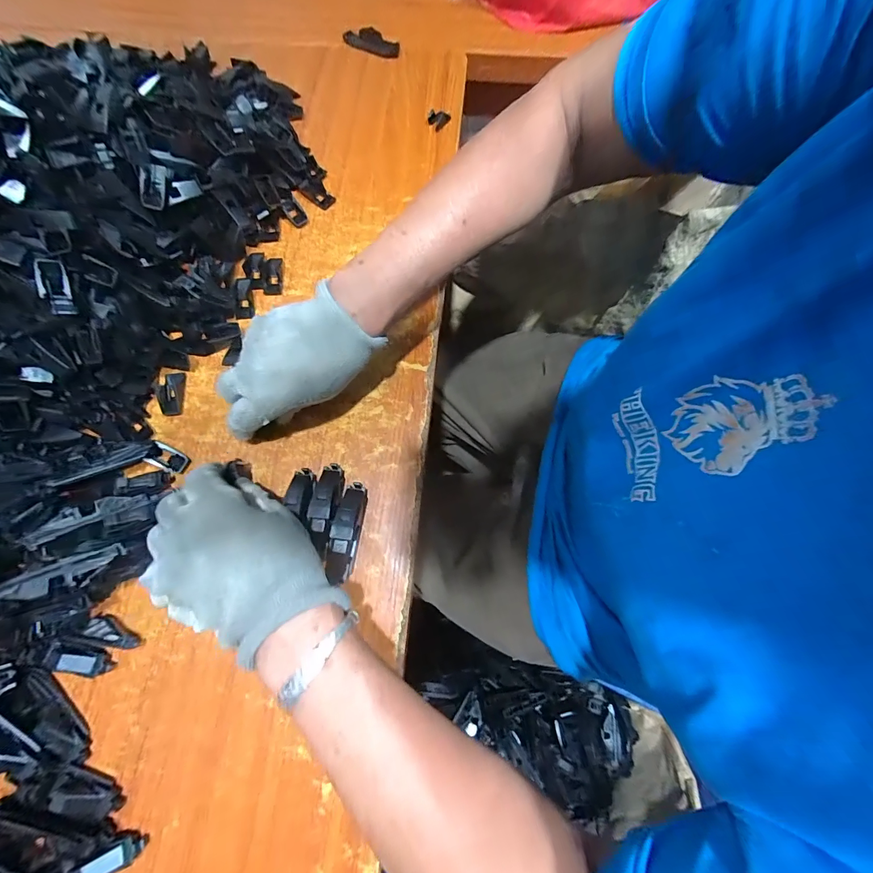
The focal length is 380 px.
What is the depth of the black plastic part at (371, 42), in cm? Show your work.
Endpoints: (343, 33), (400, 52)
True size ≈ 7.6 cm
Apparent size = sqrt((400 - 343)^2 + (52 - 33)^2) = 60 px
Depth = focal length * true size / apparent size = 380 * 7.6 / 60 = 48.1 cm
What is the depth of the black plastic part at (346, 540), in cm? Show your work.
Endpoints: (355, 483), (333, 583)
True size ≈ 8.2 cm
Apparent size = sqrt((355 - 333)^2 + (583 - 483)^2) = 102 px
Depth = focal length * true size / apparent size = 380 * 8.2 / 102 = 30.5 cm
